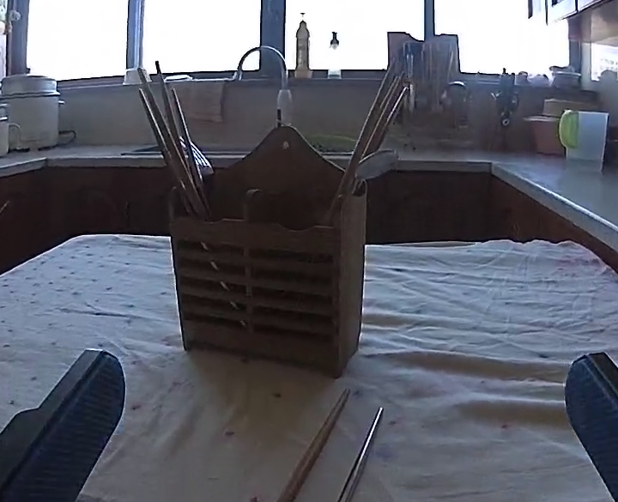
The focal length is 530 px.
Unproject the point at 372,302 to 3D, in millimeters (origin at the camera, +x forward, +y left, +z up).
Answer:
(547, -65, -54)

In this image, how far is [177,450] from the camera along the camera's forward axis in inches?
11.89

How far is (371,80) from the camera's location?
193.9 cm

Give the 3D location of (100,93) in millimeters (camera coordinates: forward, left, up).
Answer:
(2120, 922, 671)

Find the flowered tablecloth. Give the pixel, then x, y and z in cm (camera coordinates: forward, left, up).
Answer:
(487, 470), at (27.8, -10.1, -13.0)

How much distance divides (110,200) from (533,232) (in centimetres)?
124.8

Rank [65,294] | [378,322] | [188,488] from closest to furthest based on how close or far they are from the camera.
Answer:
[188,488]
[378,322]
[65,294]

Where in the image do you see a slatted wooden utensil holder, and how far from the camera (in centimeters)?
(269, 277), 39.9 centimeters

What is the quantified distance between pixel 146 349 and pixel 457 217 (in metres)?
1.201

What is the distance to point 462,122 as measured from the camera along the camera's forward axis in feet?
5.787

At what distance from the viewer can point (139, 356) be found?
1.384 ft

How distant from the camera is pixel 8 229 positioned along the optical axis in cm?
143.5

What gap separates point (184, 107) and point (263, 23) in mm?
504

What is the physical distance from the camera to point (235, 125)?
6.643 ft

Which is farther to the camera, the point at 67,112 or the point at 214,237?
the point at 67,112

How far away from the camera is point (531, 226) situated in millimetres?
1038

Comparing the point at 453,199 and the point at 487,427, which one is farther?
the point at 453,199

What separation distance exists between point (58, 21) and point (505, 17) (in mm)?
2103

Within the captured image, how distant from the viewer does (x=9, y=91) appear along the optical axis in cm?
179.1
